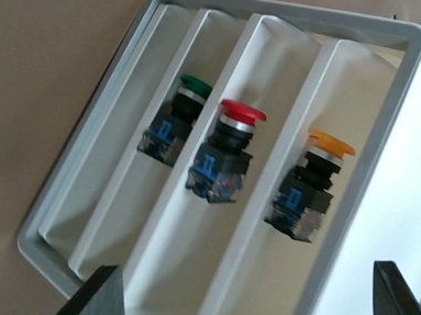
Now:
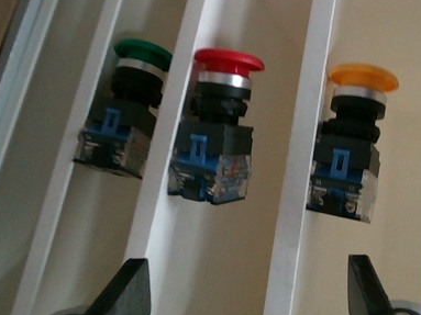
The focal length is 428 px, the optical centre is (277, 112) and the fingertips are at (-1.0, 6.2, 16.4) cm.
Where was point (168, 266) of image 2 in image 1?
[176, 231]
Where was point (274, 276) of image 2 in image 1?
[226, 257]
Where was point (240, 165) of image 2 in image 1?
[234, 180]
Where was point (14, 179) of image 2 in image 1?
[103, 147]
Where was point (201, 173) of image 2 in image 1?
[206, 181]
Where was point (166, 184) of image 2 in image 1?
[185, 181]
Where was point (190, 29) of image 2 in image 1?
[224, 81]
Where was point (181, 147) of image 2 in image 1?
[200, 160]
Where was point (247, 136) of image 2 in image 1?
[245, 162]
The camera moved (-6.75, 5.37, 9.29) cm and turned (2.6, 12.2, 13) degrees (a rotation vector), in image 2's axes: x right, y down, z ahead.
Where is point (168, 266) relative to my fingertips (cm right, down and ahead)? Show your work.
Match in image 1: (176, 231)
Lens distortion: small
Corrected for the turn = (176, 231) rotated by (-2.6, -12.2, -13) degrees = (107, 294)
Disparity in x = 107 − 168 = -61 px
Pixels from centre = 107 − 277 = -170 px
Depth = (focal length × move right − pixels from centre × move ahead) / disparity = (428 × (-6.75) − (-170) × 9.29) / (-61) = (-2889 − (-1579.3)) / (-61) = -1309.7 / (-61) = 21.5 cm
Right of the camera = (x − centre x) × depth / focal length = (168 − 277) × 21.5 / 428 = -5.5 cm
Down from the camera = (y − centre y) × depth / focal length = (266 − 112) × 21.5 / 428 = 7.7 cm
Offset = (right, down, depth) − fingertips = (-5.5, 7.7, 21.5) − (-1.0, 6.2, 16.4) = (-4.5, 1.5, 5.1) cm
Is that point where the fingertips would close? no
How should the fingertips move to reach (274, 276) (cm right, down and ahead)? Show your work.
Match in image 1: (226, 257)
Lens distortion: small
Corrected for the turn = (226, 257) rotated by (-2.6, -12.2, -13) degrees = (168, 304)
Disparity in x = 168 − 274 = -106 px
Pixels from centre = 168 − 277 = -109 px
Depth = (focal length × move right − pixels from centre × move ahead) / disparity = (428 × (-6.75) − (-109) × 9.29) / (-106) = (-2889 − (-1012.61)) / (-106) = -1876.39 / (-106) = 17.7 cm
Right of the camera = (x − centre x) × depth / focal length = (274 − 277) × 17.7 / 428 = -0.1 cm
Down from the camera = (y − centre y) × depth / focal length = (276 − 112) × 17.7 / 428 = 6.8 cm
Offset = (right, down, depth) − fingertips = (-0.1, 6.8, 17.7) − (-1.0, 6.2, 16.4) = (0.9, 0.6, 1.3) cm
Is that point where the fingertips would close? maybe
